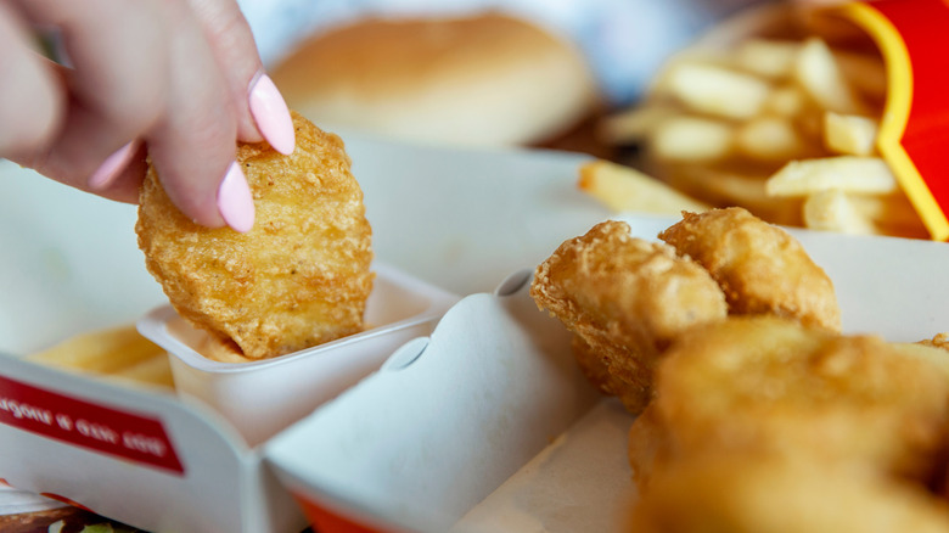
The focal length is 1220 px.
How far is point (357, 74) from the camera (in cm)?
39.9
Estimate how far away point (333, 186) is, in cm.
20.5
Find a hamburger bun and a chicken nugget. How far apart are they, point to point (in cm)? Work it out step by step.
Hamburger bun: pixel (441, 79), depth ≈ 39.5 cm
Chicken nugget: pixel (271, 257), depth ≈ 20.0 cm
Difference across the image ≈ 6.3 cm
Depth difference = 39.5 − 20.0 = 19.5 cm
Straight-line distance = √(difference across the image² + depth difference²) = √(6.3² + 19.5²) = 20.5 cm
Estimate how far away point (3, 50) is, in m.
0.149
